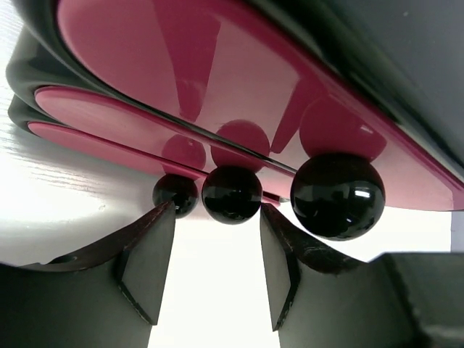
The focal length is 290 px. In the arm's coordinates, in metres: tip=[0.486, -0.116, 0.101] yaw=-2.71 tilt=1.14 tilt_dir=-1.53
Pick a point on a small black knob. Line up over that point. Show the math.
Small black knob: at (337, 193)
Spot straight below the gripper: (216, 208)
Gap right in the image ≈ -0.010 m, after correcting for the viewing angle (in raw pixels, the point is right of the landing spot)
Gap up in the image ≈ 0.005 m
Image right, in the arm's axes = (cos(yaw), sin(yaw)) = (cos(-2.71), sin(-2.71)) = (-0.908, -0.418)
Image up, in the arm's axes = (-sin(yaw), cos(yaw)) = (0.418, -0.908)
Move = gap right × image right + gap up × image up = -0.010 × (-0.908, -0.418) + 0.005 × (0.418, -0.908) = (0.011, 0.000) m
Target = tip + move = (0.486, -0.116) + (0.011, 0.000) = (0.497, -0.116) m
Length of the move = √(0.011² + 0.000²) = 0.011 m
Lined up already (within 0.02 m)? 0.011 < 0.02, so yes
